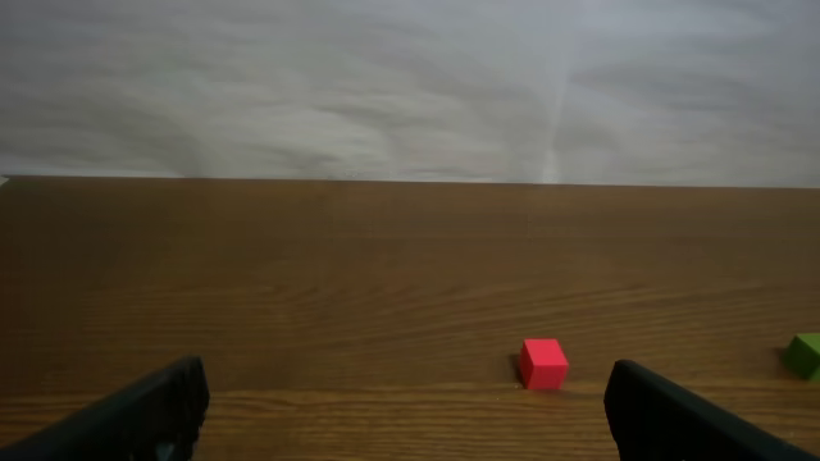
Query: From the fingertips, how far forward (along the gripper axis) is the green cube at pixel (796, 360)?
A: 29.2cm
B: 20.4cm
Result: B
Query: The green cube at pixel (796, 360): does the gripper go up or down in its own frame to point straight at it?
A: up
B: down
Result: B
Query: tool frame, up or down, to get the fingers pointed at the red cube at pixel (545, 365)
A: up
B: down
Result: B
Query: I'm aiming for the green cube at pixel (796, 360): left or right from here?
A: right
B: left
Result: A
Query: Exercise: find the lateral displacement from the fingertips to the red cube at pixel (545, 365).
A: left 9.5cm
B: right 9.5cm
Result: B
